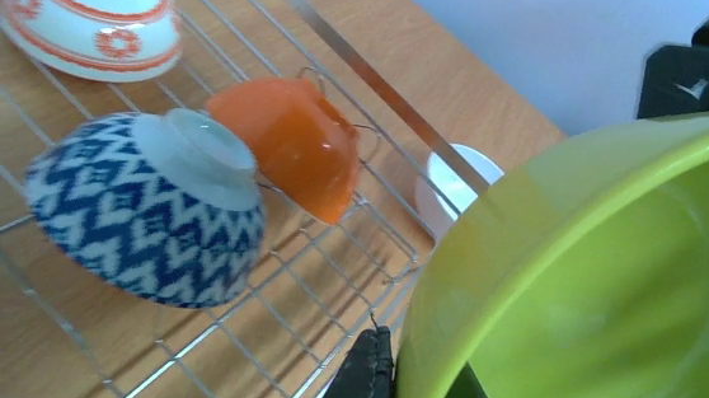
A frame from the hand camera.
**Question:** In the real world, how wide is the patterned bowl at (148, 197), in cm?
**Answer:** 10.2cm.

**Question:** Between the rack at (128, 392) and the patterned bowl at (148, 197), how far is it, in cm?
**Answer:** 12.7cm.

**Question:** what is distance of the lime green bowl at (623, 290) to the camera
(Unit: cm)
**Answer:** 12.7cm.

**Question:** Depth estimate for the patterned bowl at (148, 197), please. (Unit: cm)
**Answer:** 20.7cm.

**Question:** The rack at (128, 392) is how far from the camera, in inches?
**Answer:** 10.4in.

